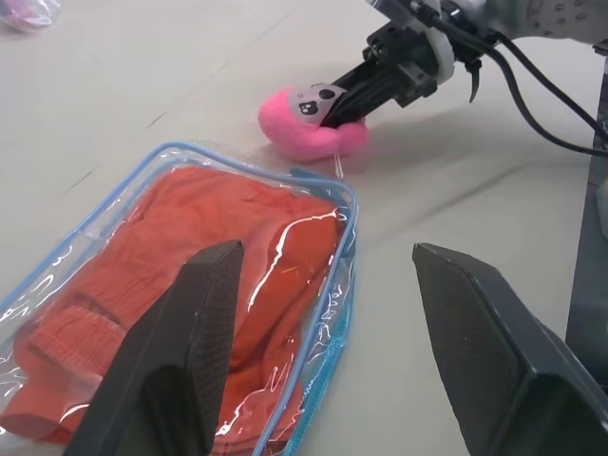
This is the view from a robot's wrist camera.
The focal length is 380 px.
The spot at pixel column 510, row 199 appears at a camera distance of 28.8 centimetres.
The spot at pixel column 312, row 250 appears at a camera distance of 23.4 centimetres.
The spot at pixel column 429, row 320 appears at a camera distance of 9.3 centimetres.
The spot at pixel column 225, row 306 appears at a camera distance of 8.0 centimetres.
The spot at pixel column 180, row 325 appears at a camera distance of 6.3 centimetres.
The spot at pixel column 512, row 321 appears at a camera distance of 6.4 centimetres.
